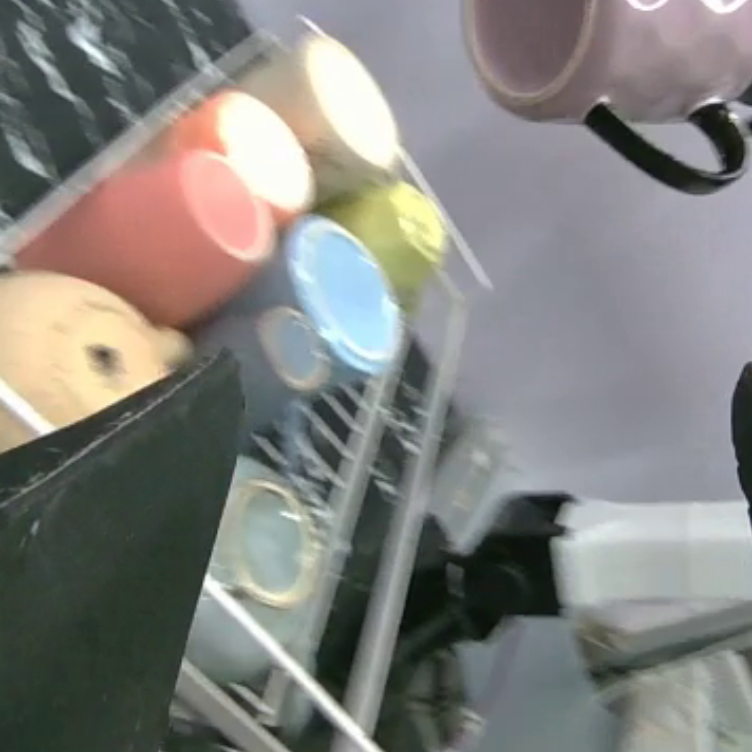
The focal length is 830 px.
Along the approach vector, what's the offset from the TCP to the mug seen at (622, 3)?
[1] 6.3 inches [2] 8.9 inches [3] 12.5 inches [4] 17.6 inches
[1] 6.3 inches
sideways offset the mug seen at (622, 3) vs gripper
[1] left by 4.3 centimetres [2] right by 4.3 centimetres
[2] right by 4.3 centimetres
